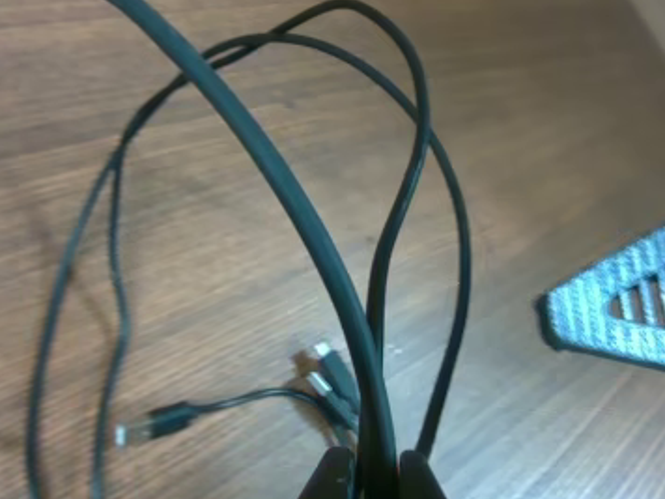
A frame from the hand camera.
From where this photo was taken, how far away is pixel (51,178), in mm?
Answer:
281 mm
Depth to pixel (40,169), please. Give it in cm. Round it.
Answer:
28 cm
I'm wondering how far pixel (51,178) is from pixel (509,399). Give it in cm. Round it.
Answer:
28 cm
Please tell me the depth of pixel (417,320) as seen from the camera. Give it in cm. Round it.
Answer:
35 cm
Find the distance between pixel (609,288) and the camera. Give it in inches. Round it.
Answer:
6 in
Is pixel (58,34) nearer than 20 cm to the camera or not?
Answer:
no
